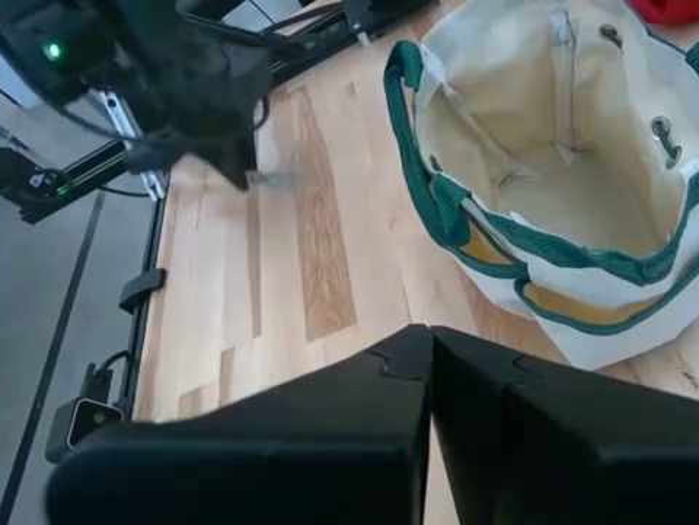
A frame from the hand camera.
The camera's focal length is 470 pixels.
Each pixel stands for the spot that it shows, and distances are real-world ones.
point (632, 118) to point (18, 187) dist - 80.0 centimeters
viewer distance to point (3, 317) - 251.8 centimeters
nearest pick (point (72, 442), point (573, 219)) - point (573, 219)
